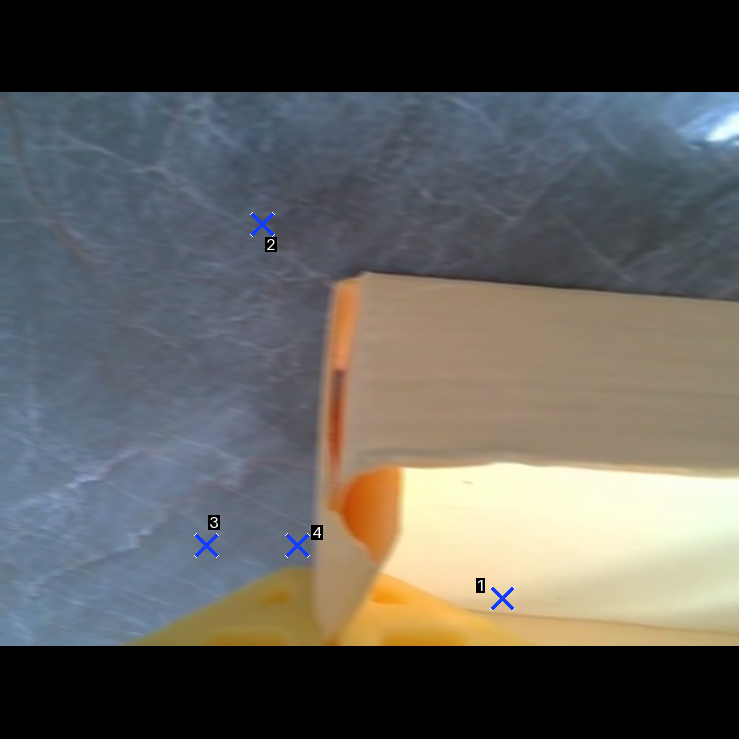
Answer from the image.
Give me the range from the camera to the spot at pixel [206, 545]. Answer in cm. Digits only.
14.0
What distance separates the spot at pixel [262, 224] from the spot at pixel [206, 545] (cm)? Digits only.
9.0
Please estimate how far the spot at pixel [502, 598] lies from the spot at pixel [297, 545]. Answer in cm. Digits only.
5.1
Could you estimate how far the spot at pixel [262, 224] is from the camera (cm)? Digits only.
8.1
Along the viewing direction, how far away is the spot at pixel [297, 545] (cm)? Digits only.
13.9
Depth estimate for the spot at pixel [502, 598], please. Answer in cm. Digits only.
14.3
